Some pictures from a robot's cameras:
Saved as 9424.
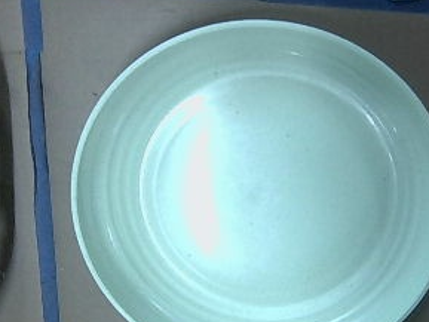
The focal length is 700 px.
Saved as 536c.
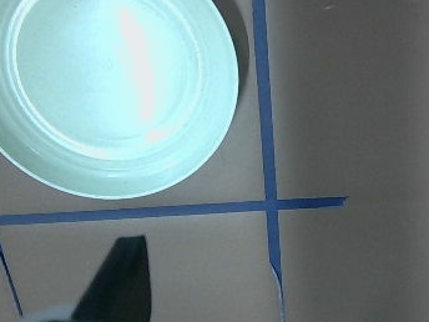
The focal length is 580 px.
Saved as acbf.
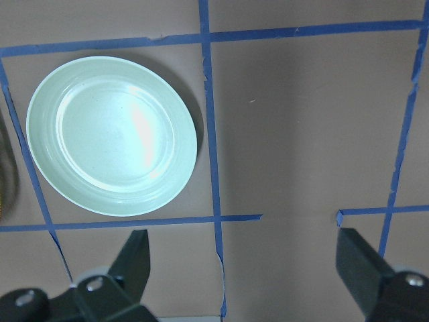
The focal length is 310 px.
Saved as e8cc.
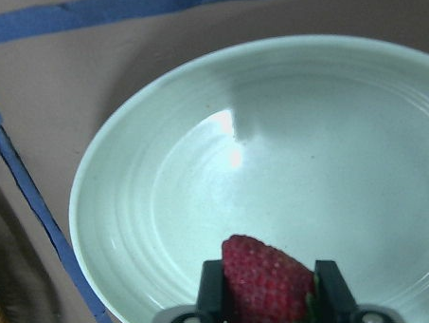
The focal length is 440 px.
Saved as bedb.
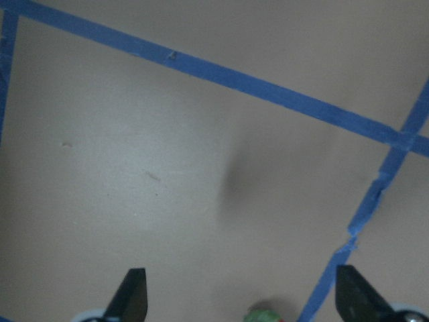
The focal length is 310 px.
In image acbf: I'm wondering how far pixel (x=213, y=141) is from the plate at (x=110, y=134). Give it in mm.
Around 126 millimetres.
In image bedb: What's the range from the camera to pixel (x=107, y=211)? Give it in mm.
Maybe 207 millimetres.
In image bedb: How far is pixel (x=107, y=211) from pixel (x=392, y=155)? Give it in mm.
Approximately 178 millimetres.
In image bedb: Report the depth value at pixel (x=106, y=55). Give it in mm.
Its depth is about 180 millimetres.
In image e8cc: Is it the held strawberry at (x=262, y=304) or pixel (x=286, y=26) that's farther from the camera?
My answer is pixel (x=286, y=26).
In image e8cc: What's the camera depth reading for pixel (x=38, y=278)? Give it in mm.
Approximately 253 millimetres.
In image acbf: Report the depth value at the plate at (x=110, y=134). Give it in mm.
I'd say 381 millimetres.
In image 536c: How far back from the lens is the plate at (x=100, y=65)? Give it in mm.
Somewhere near 439 millimetres.
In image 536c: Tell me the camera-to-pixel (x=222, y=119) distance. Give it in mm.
434 millimetres.
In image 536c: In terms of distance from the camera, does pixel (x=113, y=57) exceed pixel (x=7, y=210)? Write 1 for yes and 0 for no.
0
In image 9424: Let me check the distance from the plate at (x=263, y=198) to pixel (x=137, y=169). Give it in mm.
Roughly 69 millimetres in a straight line.
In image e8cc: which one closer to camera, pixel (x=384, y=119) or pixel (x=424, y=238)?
It's pixel (x=384, y=119).
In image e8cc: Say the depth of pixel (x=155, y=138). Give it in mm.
I'd estimate 175 millimetres.
